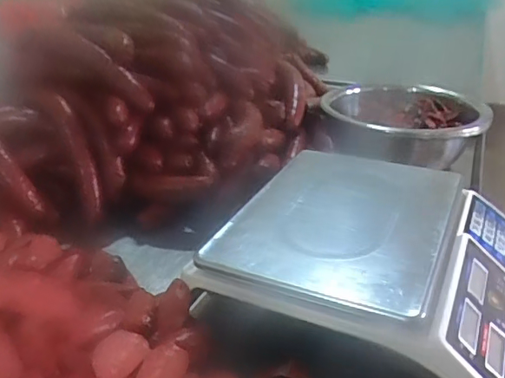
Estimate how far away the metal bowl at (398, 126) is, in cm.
97.4
